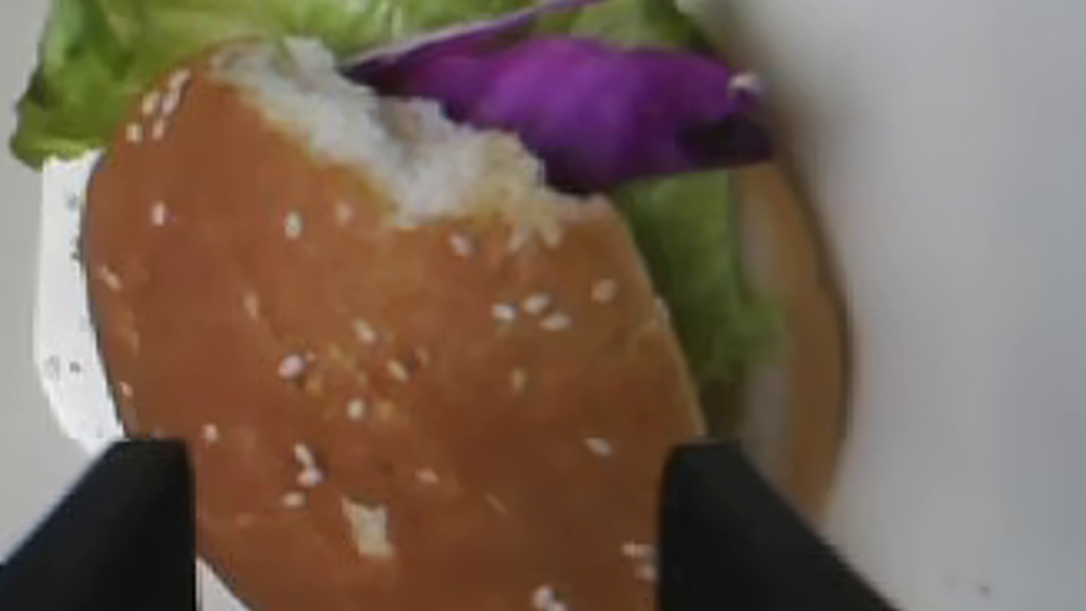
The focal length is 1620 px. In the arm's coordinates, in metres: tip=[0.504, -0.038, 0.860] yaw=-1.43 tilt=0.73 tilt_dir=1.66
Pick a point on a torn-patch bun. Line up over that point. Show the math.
Torn-patch bun: at (410, 356)
Spot straight below the gripper: (934, 234)
Error right in the image ≈ -0.021 m
Error up in the image ≈ 0.001 m
Image right, in the arm's axes = (cos(yaw), sin(yaw)) = (cos(-1.43), sin(-1.43)) = (0.140, -0.990)
Image up, in the arm's axes = (-sin(yaw), cos(yaw)) = (0.990, 0.140)
Move = error right × image right + error up × image up = -0.021 × (0.140, -0.990) + 0.001 × (0.990, 0.140) = (-0.002, 0.021) m
Target = tip + move = (0.504, -0.038) + (-0.002, 0.021) = (0.502, -0.017) m
Distance to move = √((-0.002)² + 0.021²) = 0.021 m
Lined up to begin with (within 0.02 m)? 0.021 ≥ 0.02, so no
